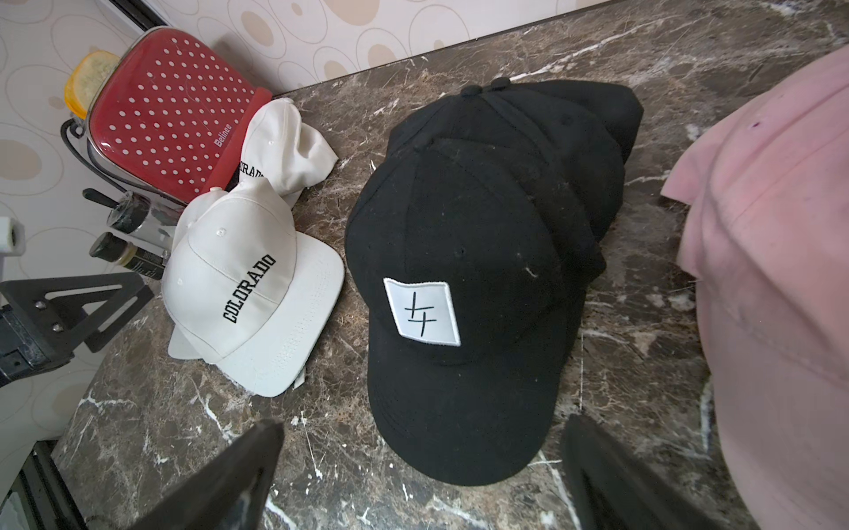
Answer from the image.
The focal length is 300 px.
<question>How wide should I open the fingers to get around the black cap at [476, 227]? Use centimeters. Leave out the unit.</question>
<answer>18.2</answer>
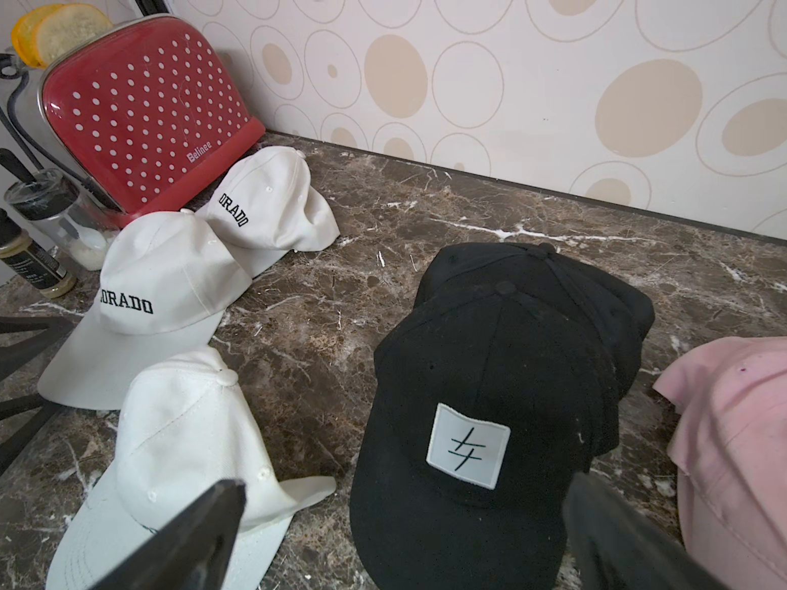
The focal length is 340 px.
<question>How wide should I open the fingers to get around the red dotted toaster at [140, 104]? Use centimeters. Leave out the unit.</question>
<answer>24.0</answer>
